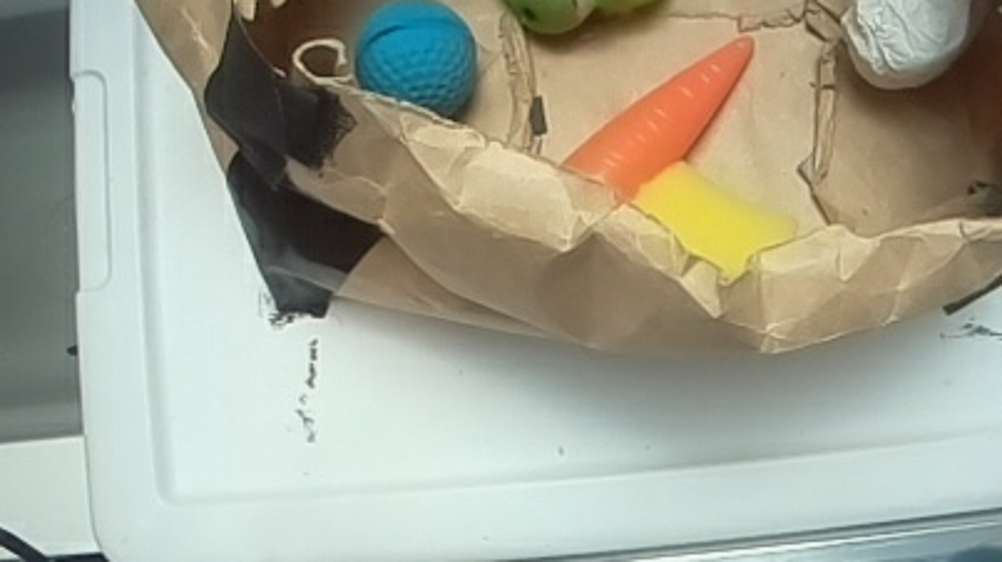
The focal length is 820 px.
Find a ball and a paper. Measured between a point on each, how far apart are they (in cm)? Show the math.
Ball: pixel (421, 50), depth ≈ 27.0 cm
Paper: pixel (913, 3), depth ≈ 25.4 cm
Difference in the image plane ≈ 15.8 cm
Depth difference = 27.0 - 25.4 = 1.6 cm
Distance = √(difference in the image plane² + depth difference²) = √(15.8² + 1.6²) = 15.9 cm
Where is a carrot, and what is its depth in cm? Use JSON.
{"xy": [662, 115], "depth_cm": 29.1}
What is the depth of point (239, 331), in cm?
29.6
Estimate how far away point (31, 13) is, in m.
0.317
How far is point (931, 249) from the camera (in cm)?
20.1
